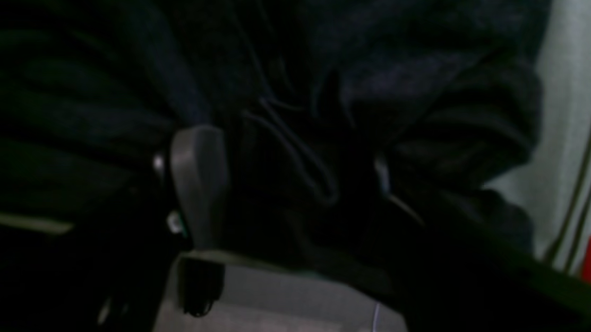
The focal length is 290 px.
Input: Judge whether pixel (222, 319) lies more than 20 inches away from the camera.
A. No
B. Yes
Output: B
Input: Which of pixel (294, 212) and pixel (556, 262) is the camera farther from?
A. pixel (294, 212)
B. pixel (556, 262)
Output: B
Input: Estimate the distance that separates pixel (241, 312) and pixel (8, 99).
A. 34 inches
B. 23 inches
Output: A
